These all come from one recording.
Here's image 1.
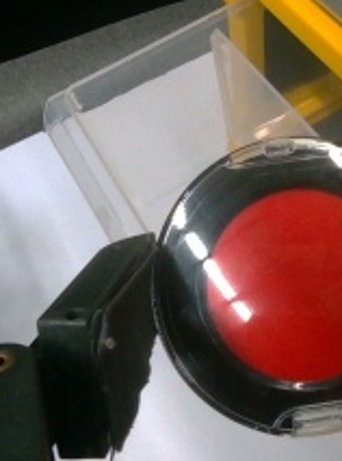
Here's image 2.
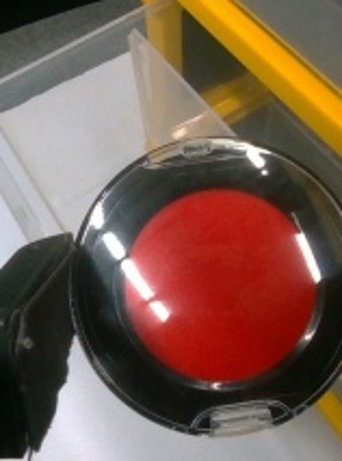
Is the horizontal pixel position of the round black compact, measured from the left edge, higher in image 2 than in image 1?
No.

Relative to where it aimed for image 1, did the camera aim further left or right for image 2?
Right.

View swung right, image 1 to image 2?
Yes.

